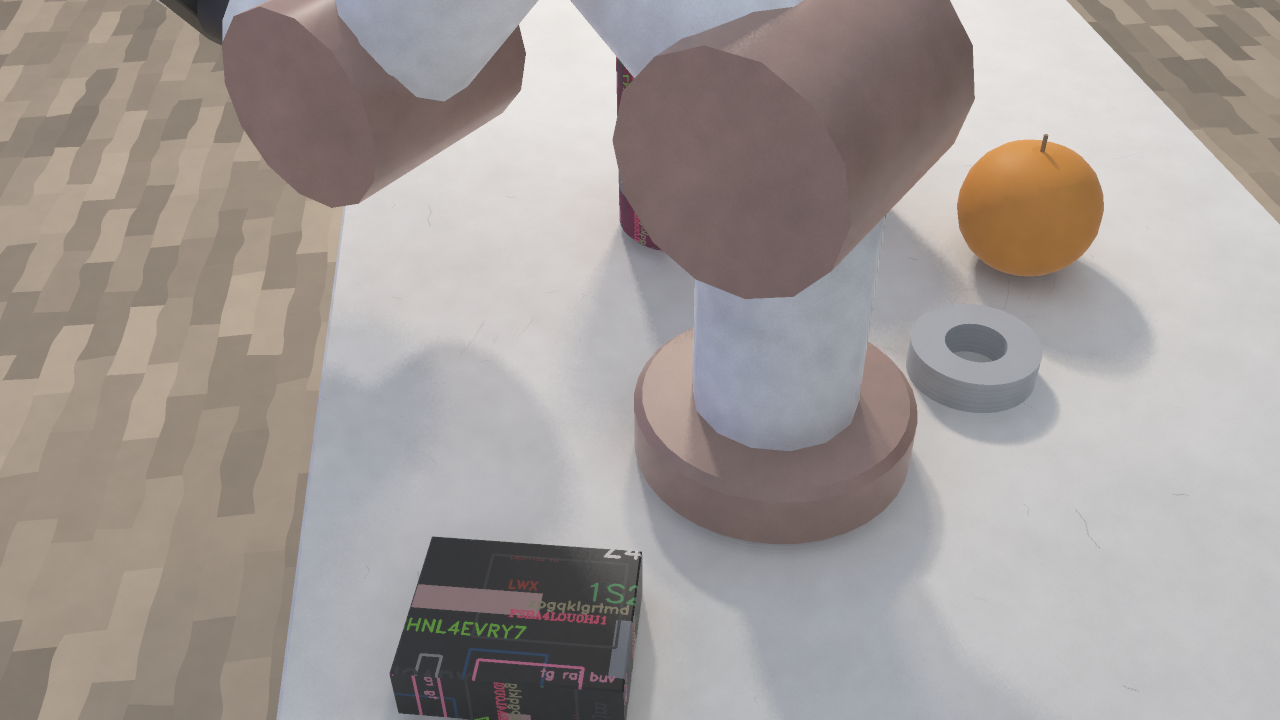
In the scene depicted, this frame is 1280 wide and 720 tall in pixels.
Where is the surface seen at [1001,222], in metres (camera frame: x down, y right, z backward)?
(-0.076, 0.199, -0.663)

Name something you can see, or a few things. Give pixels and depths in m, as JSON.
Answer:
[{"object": "box", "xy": [520, 632], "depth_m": 0.475}]

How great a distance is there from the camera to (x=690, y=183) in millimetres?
456

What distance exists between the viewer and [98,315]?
1.775 m

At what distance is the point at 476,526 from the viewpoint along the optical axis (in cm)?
55.6

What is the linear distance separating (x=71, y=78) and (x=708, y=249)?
89.38 inches

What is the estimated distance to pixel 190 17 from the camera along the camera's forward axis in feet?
2.156

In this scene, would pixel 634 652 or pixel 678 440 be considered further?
pixel 678 440

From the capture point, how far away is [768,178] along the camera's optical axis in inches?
17.03

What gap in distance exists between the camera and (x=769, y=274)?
45.7 cm

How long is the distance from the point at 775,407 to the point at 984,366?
144 mm

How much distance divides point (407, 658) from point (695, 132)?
229 mm

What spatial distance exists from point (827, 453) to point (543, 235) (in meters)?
0.272

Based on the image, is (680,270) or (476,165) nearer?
(680,270)

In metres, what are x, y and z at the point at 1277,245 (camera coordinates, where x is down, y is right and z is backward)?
(-0.069, 0.384, -0.725)

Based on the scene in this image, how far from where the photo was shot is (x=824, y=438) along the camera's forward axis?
1.785 feet

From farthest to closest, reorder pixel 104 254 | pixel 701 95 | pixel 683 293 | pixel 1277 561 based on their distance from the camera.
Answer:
pixel 104 254, pixel 683 293, pixel 1277 561, pixel 701 95

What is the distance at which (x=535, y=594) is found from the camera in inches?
19.28
